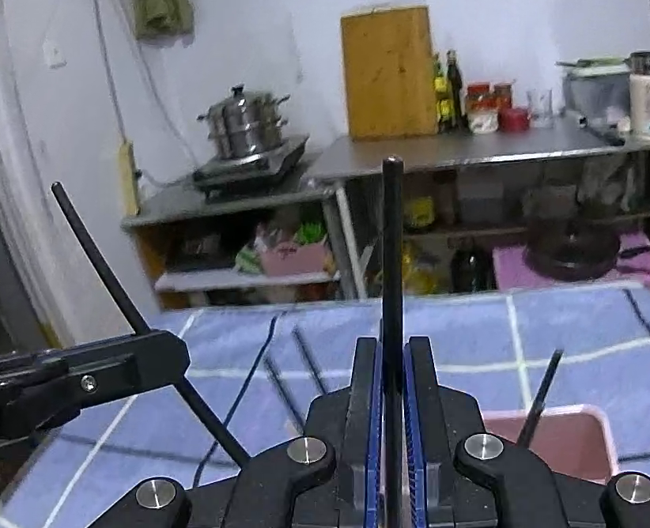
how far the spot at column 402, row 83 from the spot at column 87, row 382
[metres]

Close to 1.546m.

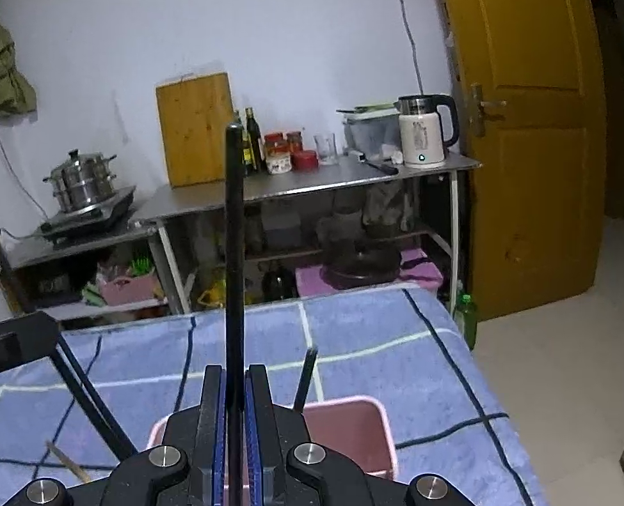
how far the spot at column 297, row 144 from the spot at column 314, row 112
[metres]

Close to 0.154m.

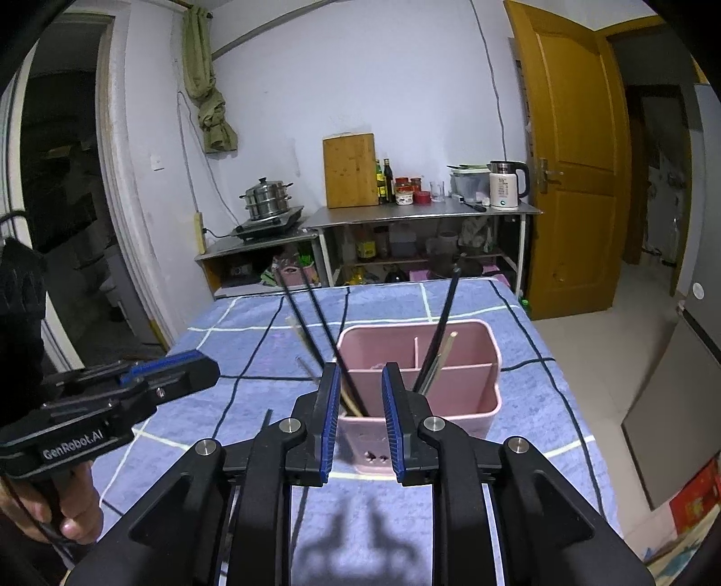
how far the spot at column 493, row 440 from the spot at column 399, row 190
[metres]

Close to 1.441m.

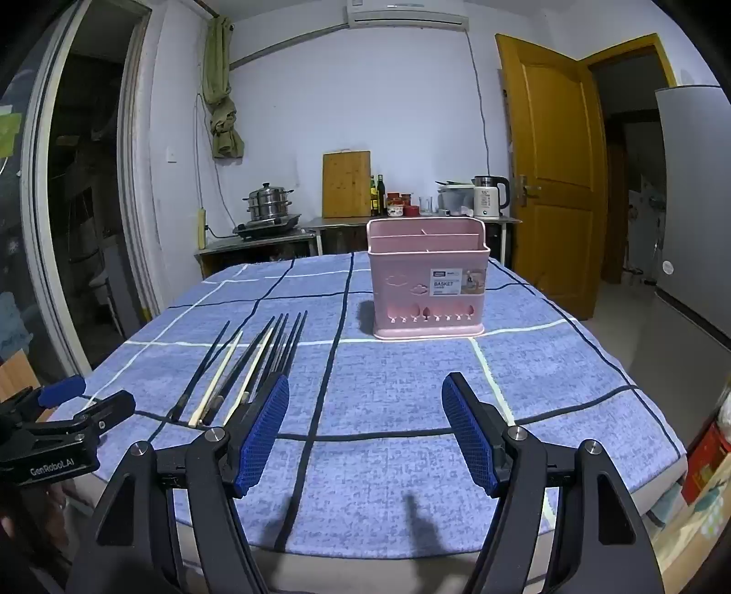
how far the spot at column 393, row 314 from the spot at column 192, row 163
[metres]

Close to 1.640m.

